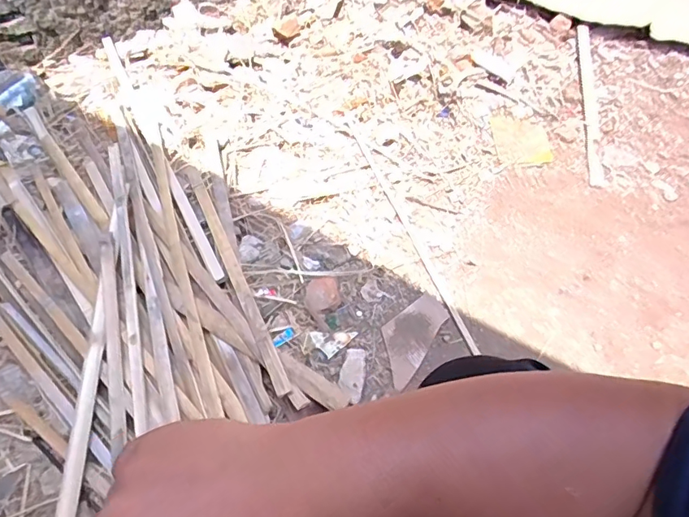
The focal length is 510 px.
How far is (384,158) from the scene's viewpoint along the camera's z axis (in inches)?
43.84

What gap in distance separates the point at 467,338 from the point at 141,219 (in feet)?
2.050

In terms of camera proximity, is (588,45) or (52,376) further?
(588,45)

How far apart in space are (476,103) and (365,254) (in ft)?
1.747

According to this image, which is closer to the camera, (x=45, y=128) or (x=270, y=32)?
(x=45, y=128)

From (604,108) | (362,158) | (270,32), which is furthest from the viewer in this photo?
(270,32)

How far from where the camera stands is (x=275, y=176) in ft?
3.510

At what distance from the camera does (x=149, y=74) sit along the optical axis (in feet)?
4.105

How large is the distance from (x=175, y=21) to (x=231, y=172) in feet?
2.023

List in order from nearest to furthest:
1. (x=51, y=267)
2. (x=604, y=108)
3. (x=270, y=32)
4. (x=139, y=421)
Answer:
(x=139, y=421)
(x=51, y=267)
(x=604, y=108)
(x=270, y=32)

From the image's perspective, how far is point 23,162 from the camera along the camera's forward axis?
3.595 ft

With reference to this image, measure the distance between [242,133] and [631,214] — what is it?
841mm

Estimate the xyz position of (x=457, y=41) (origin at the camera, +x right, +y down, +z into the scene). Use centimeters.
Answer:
(30.3, -58.0, 135.3)

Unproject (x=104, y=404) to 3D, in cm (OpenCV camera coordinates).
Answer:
(-36.7, 22.3, 77.2)

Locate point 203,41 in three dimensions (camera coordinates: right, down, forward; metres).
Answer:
(-0.369, -0.567, 1.324)

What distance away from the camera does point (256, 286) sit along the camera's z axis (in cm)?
91.5

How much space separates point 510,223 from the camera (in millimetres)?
1038

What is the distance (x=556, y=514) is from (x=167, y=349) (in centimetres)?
66.9

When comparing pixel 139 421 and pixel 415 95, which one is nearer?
pixel 139 421

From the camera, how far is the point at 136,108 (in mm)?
1184

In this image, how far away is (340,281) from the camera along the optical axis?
925mm

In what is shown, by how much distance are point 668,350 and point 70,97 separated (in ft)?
4.497

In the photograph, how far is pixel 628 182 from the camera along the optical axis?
108.0cm
